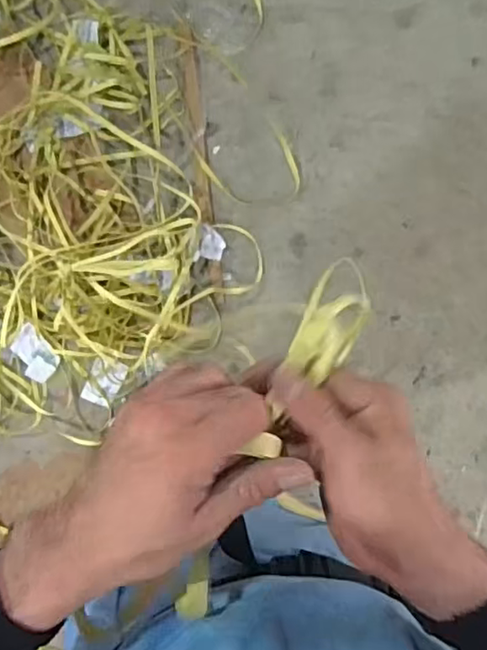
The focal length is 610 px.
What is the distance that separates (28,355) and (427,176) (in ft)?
3.324

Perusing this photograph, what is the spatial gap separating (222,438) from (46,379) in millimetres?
1178

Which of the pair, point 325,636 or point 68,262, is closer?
point 325,636

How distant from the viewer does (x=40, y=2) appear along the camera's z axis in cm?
137.3

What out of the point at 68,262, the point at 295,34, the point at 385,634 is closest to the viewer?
the point at 385,634

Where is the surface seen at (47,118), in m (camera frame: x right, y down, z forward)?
(-0.431, -0.447, 1.354)

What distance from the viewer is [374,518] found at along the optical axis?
11.70 inches

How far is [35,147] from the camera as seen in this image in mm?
1363

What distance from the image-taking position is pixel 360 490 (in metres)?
0.298

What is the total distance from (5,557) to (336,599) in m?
0.182

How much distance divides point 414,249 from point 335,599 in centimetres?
125.1

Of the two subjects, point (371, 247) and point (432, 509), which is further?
point (371, 247)

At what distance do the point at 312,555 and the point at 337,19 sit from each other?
138.6 centimetres

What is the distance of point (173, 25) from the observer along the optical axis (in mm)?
1410

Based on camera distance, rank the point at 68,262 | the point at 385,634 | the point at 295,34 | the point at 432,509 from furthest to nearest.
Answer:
the point at 295,34
the point at 68,262
the point at 385,634
the point at 432,509

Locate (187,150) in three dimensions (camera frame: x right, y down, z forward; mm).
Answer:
(-131, -399, 1442)

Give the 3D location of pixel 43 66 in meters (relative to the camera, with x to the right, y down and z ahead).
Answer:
(-0.426, -0.544, 1.318)

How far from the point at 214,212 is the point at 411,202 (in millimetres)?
471

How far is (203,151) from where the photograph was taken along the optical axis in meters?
1.431

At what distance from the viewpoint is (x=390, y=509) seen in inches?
11.63

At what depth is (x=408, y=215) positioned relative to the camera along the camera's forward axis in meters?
1.479

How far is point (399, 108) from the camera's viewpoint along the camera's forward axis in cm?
145.8
